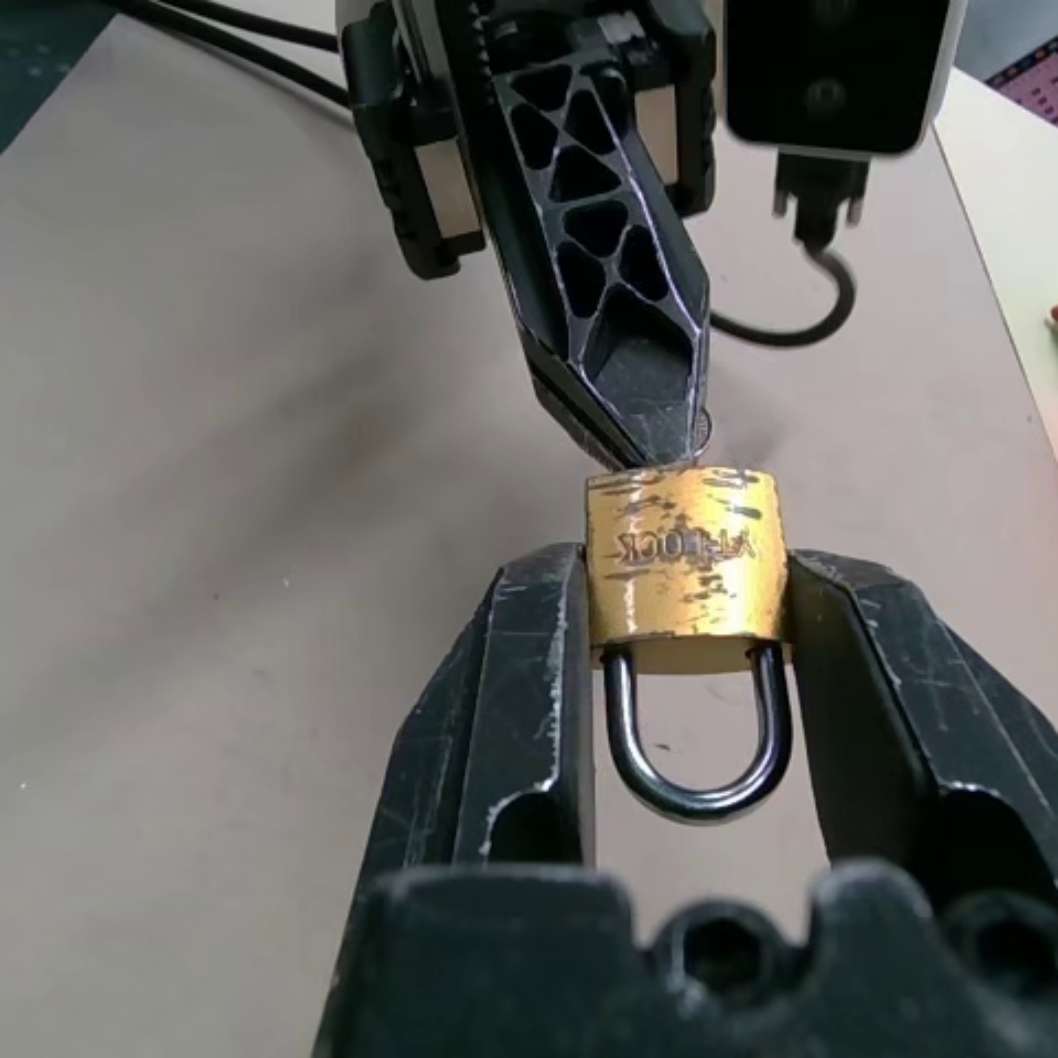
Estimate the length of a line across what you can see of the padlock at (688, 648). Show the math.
Real size ≈ 4.1 cm
Edges: (684, 467), (693, 820)
Size in pixels = √((693 - 684)² + (820 - 467)²) = 353 px
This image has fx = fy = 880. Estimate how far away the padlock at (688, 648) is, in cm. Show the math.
Depth = focal length · real size / size in pixels = 880 · 4.1 / 353 = 10.2 cm
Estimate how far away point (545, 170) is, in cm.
13.4
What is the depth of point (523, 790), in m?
0.063
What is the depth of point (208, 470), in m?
0.199
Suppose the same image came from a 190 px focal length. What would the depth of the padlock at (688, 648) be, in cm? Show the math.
Depth = focal length · real size / size in pixels = 190 · 4.1 / 353 = 2.2 cm
